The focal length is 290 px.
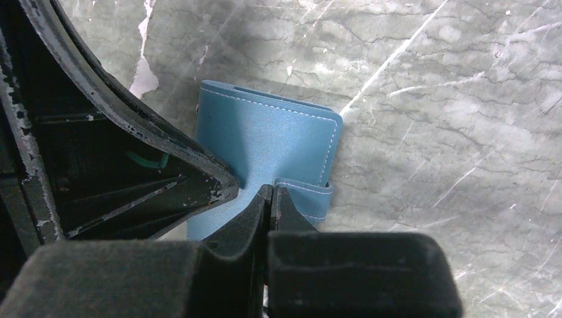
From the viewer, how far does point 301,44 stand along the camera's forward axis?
0.150 metres

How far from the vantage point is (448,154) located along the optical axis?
157mm

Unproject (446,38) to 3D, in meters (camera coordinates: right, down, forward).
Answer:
(0.078, -0.058, 0.139)

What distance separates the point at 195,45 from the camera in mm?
158

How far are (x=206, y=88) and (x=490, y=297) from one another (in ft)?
0.706

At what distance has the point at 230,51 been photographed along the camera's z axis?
0.156 m

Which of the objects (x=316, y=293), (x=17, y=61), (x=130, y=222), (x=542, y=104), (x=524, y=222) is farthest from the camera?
(x=524, y=222)

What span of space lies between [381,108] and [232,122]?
0.080 m

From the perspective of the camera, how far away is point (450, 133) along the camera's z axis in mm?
153

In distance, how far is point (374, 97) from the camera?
0.502 ft

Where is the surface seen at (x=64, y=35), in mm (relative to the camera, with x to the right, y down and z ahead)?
(-56, -31, 71)

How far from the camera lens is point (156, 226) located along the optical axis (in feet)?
0.416

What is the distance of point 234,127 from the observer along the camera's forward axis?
0.152m

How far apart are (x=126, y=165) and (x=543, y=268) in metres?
0.231

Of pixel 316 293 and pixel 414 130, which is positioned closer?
pixel 316 293

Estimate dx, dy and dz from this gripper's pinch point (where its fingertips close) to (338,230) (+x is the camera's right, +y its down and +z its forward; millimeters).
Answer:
(39, 27, 33)

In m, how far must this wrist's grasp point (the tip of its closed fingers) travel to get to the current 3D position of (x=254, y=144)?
0.028

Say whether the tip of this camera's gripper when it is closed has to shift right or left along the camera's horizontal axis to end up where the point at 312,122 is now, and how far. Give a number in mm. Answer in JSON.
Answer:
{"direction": "right", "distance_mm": 19}

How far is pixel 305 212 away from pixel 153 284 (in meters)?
0.133

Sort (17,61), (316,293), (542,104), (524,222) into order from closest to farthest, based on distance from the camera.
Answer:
(316,293), (17,61), (542,104), (524,222)

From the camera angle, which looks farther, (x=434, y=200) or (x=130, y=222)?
(x=434, y=200)

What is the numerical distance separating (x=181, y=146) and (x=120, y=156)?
0.023m

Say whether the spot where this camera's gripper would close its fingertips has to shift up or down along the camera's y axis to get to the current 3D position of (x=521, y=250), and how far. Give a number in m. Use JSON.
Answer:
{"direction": "down", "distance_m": 0.037}

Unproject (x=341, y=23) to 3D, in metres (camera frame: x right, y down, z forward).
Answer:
(0.028, -0.067, 0.144)

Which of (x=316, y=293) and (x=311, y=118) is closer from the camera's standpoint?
(x=316, y=293)

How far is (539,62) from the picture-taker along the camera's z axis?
0.137m

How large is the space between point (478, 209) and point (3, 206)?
207mm
